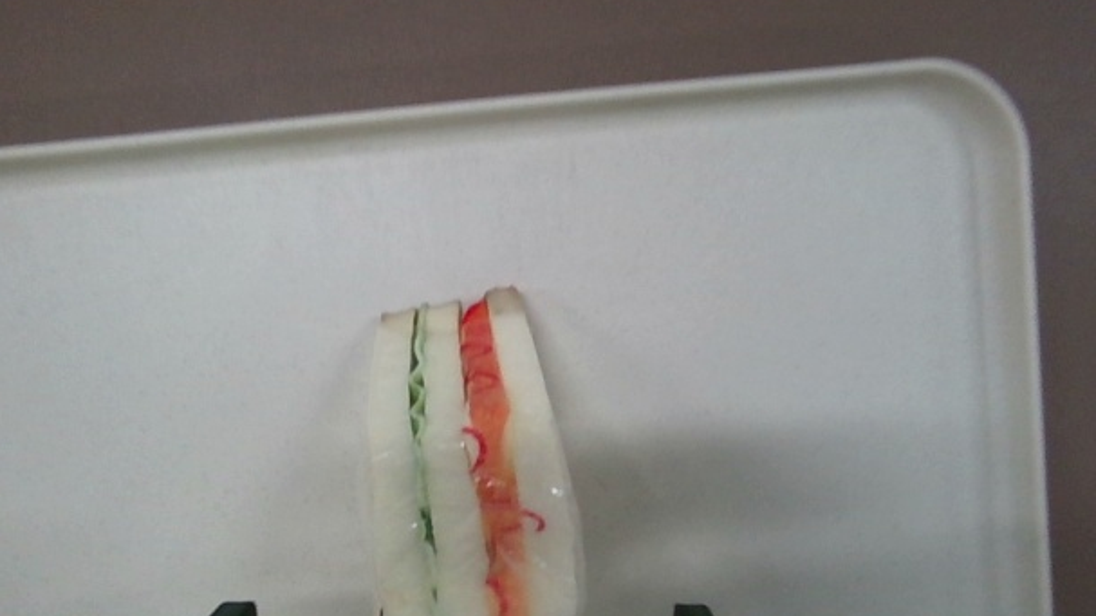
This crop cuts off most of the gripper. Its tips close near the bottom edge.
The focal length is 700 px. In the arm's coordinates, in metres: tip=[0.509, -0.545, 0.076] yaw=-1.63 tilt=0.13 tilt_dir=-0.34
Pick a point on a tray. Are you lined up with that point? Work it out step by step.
Tray: at (773, 271)
Spot straight below the gripper: (471, 614)
Gap right in the picture ≈ 0.100 m
Gap up in the picture ≈ 0.088 m
Picture right, in the arm's axes = (cos(yaw), sin(yaw)) = (cos(-1.63), sin(-1.63)) = (-0.059, -0.998)
Picture up, in the arm's axes = (-sin(yaw), cos(yaw)) = (0.998, -0.059)
Move = gap right × picture right + gap up × picture up = 0.100 × (-0.059, -0.998) + 0.088 × (0.998, -0.059) = (0.082, -0.105) m
Goal = tip + move = (0.509, -0.545) + (0.082, -0.105) = (0.591, -0.650) m
Length of the move = √(0.082² + (-0.105)²) = 0.133 m
Lined up (within 0.02 m)? 0.133 ≥ 0.02, so no
